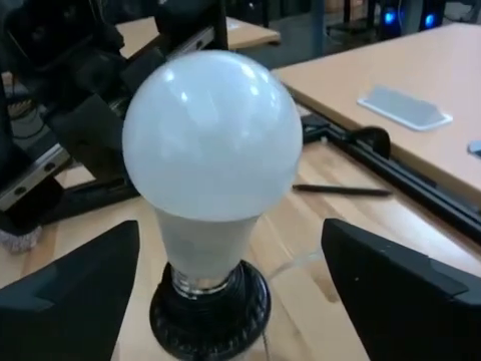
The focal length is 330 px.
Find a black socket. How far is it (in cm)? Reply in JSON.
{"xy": [209, 303], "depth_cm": 12.5}
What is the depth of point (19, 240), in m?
0.48
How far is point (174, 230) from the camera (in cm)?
10.2
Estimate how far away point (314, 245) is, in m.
0.41
